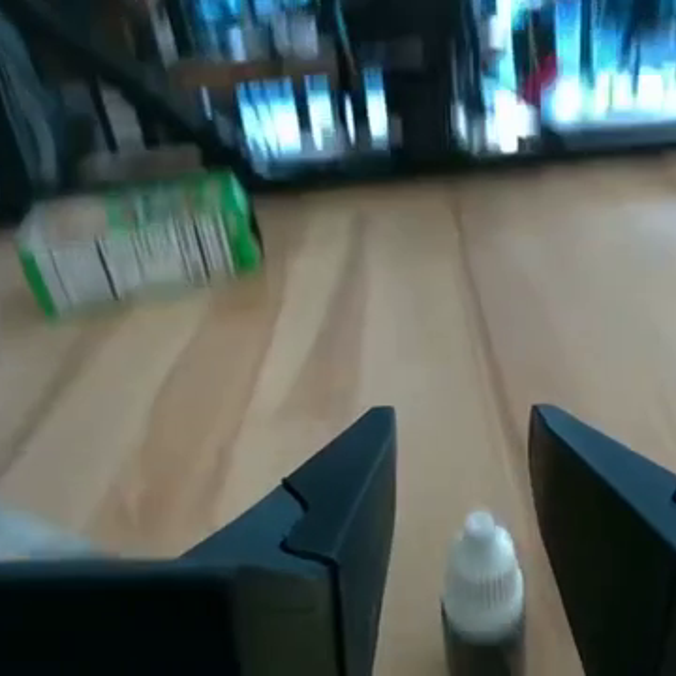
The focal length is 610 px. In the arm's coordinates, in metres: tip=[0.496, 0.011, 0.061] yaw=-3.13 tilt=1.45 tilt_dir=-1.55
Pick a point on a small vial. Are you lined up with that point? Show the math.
Small vial: pixel (479, 583)
Where the gripper would land if it went straight down: (489, 556)
Offset right in the image ≈ -0.003 m
Offset up in the image ≈ -0.003 m
Image right, in the arm's axes = (cos(yaw), sin(yaw)) = (cos(-3.13), sin(-3.13)) = (-1.000, -0.012)
Image up, in the arm's axes = (-sin(yaw), cos(yaw)) = (0.012, -1.000)
Move = offset right × image right + offset up × image up = -0.003 × (-1.000, -0.012) + (-0.003) × (0.012, -1.000) = (0.003, 0.003) m
Target = tip + move = (0.496, 0.011) + (0.003, 0.003) = (0.499, 0.014) m
Distance to move = √(0.003² + 0.003²) = 0.004 m
Lined up (within 0.02 m)? 0.004 < 0.02, so yes
